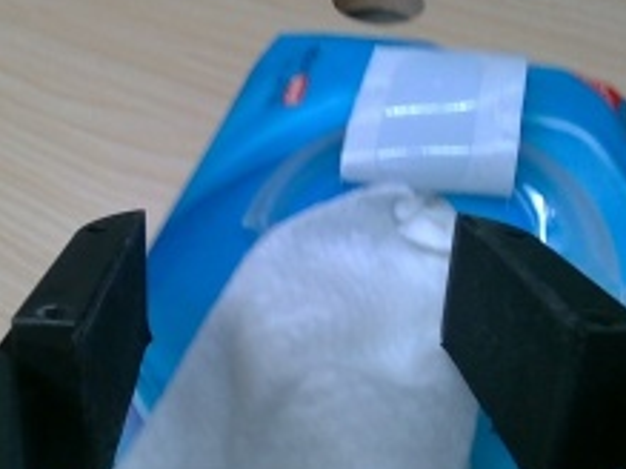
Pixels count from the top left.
The surface at (553, 421) sits 75 millimeters from the camera.
Straight-line distance, the blue wipes pack at (304, 141) to the surface at (350, 167): 17 millimeters.
Judging by eye, the surface at (415, 64) is 155 millimeters from the camera.
The straight-line distance between the surface at (401, 338) and the surface at (415, 64) is 80 millimeters.
